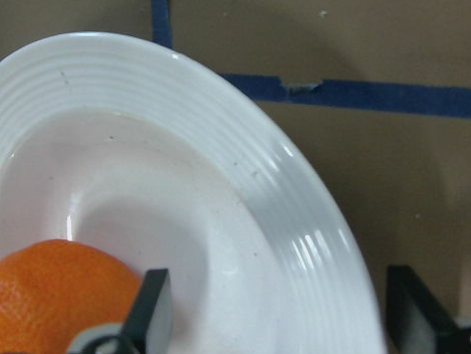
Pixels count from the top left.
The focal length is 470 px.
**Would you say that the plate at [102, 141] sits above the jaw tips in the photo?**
yes

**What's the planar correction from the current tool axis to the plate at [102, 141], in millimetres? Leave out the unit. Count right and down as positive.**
[-72, -43]

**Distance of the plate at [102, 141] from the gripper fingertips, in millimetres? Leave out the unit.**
95

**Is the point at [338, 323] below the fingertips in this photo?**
yes

